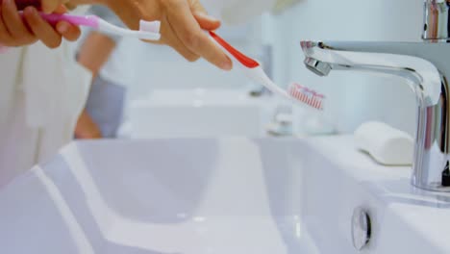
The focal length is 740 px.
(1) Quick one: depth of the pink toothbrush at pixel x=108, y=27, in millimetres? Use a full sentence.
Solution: Measured from the camera, the pink toothbrush at pixel x=108, y=27 is 786 mm away.
